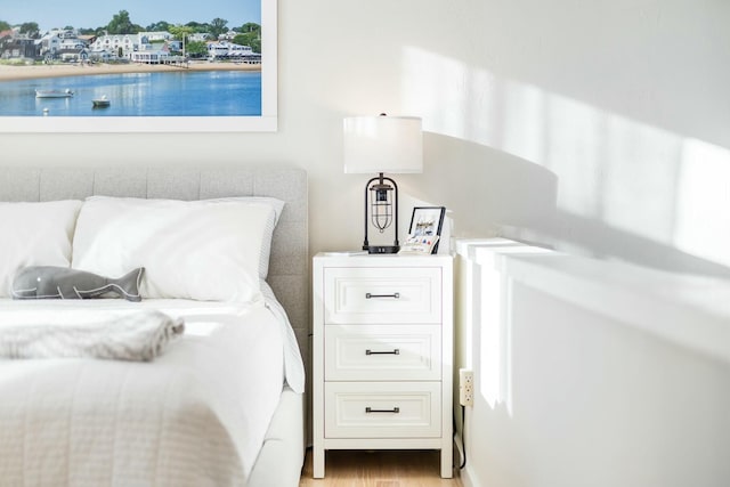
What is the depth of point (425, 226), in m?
3.021
